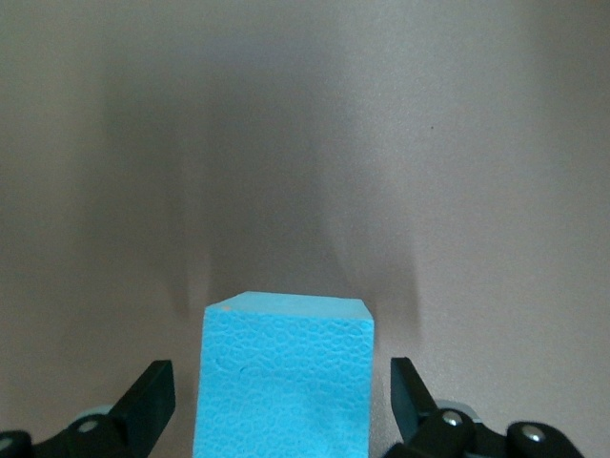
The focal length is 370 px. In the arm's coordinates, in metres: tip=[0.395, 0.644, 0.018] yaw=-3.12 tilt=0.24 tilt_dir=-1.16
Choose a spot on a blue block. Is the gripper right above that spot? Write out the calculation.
Blue block: at (284, 377)
Spot straight below the gripper: (282, 364)
Gap right in the image: about 0.006 m
Gap up in the image: about 0.007 m, after correcting for the viewing angle (in raw pixels, the point is below the landing spot)
Image right, in the arm's axes = (cos(yaw), sin(yaw)) = (cos(-3.12), sin(-3.12)) = (-1.000, -0.022)
Image up, in the arm's axes = (-sin(yaw), cos(yaw)) = (0.022, -1.000)
Move = gap right * image right + gap up * image up = 0.006 * (-1.000, -0.022) + 0.007 * (0.022, -1.000) = (-0.006, -0.007) m
Goal = tip + move = (0.395, 0.644) + (-0.006, -0.007) = (0.389, 0.637) m
Length of the move = sqrt((-0.006)^2 + (-0.007)^2) = 0.009 m
Lined up (within 0.02 m)? 0.009 < 0.02, so yes
